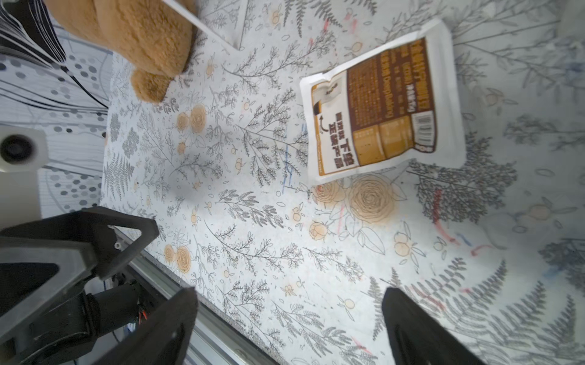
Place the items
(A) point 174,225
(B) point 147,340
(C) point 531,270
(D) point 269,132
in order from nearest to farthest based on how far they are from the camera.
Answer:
(B) point 147,340, (C) point 531,270, (D) point 269,132, (A) point 174,225

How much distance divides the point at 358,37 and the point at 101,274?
318 millimetres

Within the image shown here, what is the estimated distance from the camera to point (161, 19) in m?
0.251

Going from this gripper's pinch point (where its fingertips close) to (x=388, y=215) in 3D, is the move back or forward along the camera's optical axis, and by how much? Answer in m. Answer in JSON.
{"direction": "forward", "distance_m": 0.075}

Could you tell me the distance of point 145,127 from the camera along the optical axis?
1.276ft

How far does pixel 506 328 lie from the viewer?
0.435 ft

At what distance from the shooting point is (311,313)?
0.205 metres

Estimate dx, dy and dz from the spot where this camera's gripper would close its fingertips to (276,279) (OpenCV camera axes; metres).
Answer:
(-0.015, 0.051, 0.132)

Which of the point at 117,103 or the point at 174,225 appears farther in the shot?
the point at 117,103

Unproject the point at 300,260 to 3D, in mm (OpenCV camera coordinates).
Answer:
(11, 75, 212)

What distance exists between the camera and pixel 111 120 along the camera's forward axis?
471mm

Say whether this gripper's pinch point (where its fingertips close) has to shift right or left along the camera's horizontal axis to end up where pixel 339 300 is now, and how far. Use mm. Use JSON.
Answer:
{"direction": "right", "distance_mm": 46}

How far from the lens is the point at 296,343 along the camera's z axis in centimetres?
21.3

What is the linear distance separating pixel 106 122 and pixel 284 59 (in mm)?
577

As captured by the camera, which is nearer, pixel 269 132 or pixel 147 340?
pixel 147 340

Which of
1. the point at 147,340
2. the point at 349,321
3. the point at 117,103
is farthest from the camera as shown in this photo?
the point at 117,103

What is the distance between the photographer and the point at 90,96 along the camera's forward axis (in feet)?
1.664

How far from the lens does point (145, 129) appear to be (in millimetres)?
387

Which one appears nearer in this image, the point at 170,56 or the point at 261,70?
the point at 261,70

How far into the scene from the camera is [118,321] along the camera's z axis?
33.0 cm

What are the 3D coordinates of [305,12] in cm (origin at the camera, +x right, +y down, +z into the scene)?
(1.6, -16.5, 21.3)

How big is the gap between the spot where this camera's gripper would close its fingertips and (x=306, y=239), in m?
0.115

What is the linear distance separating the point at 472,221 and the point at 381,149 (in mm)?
77

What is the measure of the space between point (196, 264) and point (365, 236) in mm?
249

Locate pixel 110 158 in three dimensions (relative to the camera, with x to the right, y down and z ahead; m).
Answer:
(-0.417, -0.053, 0.474)

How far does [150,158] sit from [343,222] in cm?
36.6

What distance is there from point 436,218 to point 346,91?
114 mm
